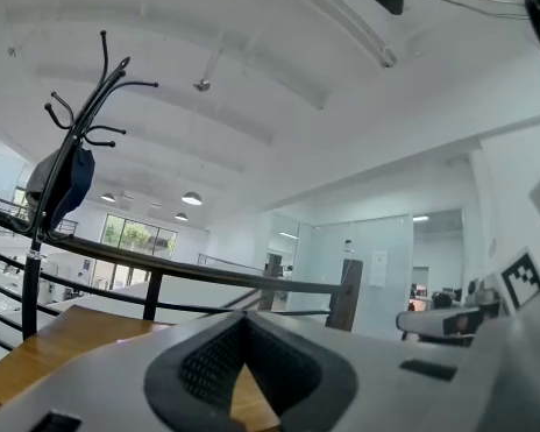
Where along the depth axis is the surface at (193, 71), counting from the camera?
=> 2419 mm, roughly.
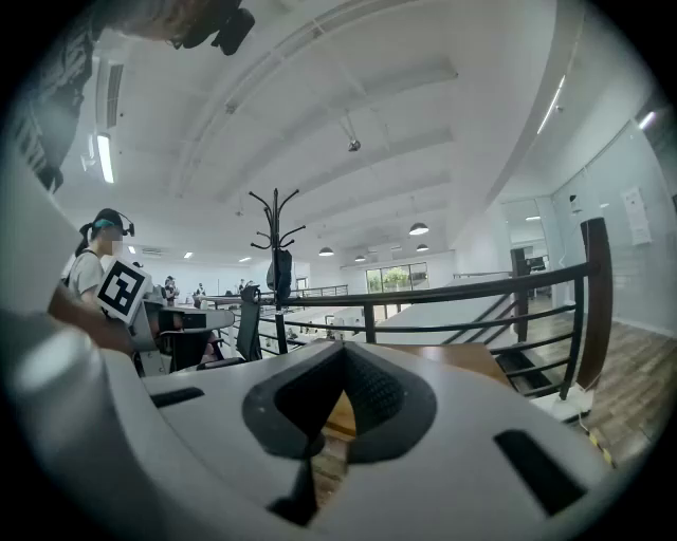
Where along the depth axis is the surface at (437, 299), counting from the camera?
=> 881 mm, roughly.
